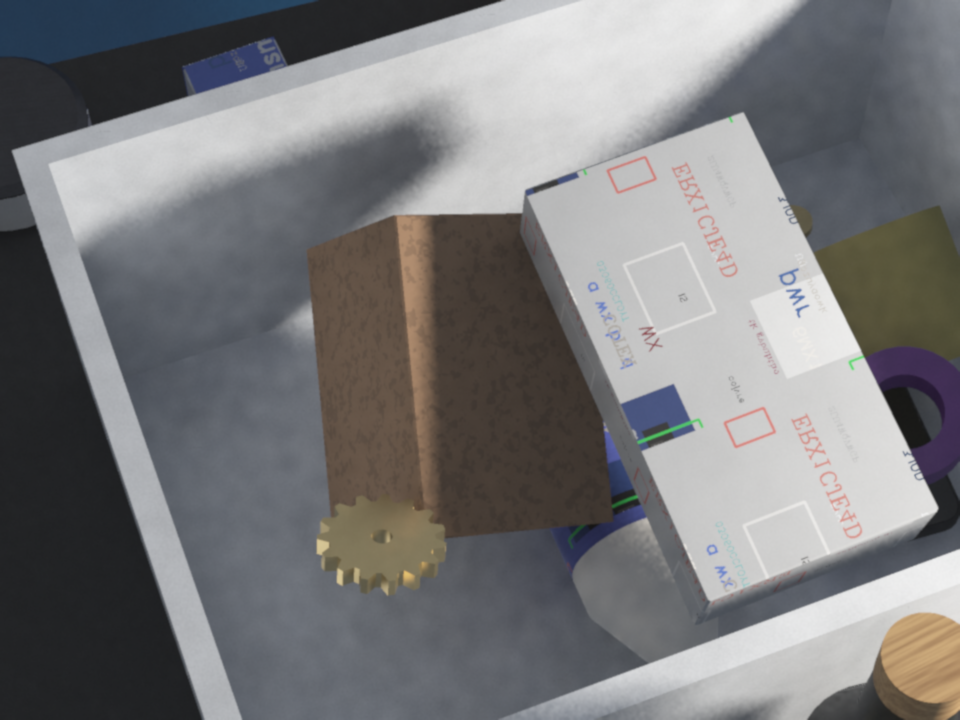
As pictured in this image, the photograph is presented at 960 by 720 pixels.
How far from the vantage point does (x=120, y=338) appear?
0.946 metres

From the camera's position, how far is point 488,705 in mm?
890

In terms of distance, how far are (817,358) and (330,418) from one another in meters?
0.207

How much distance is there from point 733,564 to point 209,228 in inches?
11.14

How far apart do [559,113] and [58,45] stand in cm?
112.8

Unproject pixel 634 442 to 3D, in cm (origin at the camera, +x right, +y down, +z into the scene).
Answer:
(5.6, 3.0, 77.5)

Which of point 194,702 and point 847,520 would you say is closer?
point 847,520

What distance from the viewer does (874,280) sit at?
903mm

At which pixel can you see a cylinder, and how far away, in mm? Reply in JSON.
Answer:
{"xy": [898, 284], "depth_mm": 900}

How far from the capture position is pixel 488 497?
2.686 feet

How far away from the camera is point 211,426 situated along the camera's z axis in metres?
0.960

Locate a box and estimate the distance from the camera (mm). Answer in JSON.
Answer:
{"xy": [723, 367], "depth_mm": 780}

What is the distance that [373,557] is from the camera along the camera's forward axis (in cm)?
77.7

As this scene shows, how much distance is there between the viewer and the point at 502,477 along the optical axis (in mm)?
823

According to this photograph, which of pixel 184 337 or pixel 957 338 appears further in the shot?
pixel 184 337

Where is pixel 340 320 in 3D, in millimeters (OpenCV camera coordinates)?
(-56, -16, 860)

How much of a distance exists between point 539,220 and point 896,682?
236 millimetres

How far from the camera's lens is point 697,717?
2.452ft

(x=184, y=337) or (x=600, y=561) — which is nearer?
(x=600, y=561)
